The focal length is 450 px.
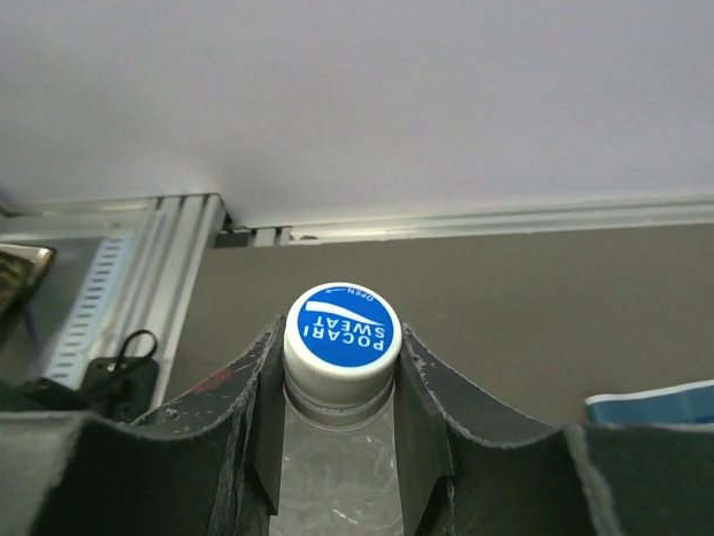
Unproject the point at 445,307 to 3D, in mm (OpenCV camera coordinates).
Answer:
(82, 37, 418)

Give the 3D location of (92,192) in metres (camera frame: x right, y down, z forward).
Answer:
(-0.324, -0.092, 0.547)

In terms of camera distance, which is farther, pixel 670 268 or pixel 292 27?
pixel 670 268

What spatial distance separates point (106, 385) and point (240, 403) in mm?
381

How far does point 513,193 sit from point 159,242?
0.41 m

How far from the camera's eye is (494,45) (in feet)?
1.23

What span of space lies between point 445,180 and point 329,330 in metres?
0.42

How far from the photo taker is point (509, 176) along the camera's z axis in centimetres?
49.3

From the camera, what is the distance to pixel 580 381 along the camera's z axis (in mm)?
363

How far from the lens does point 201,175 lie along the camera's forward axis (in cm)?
51.6

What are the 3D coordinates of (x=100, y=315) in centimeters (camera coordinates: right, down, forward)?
(-26.5, 4.9, 46.1)

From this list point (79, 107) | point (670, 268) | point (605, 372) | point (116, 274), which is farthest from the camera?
point (116, 274)

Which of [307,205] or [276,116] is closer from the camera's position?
[276,116]

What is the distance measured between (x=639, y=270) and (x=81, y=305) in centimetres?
55.7

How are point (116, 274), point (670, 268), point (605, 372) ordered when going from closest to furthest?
point (605, 372)
point (670, 268)
point (116, 274)

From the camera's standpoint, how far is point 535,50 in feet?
1.23

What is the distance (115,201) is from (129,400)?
0.900 feet

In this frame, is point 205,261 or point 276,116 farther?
point 205,261

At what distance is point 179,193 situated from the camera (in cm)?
54.3

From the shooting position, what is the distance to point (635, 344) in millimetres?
374

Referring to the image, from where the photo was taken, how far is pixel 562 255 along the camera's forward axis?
16.99 inches

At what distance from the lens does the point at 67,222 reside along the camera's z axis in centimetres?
54.7

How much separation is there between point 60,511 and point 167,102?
0.47 m
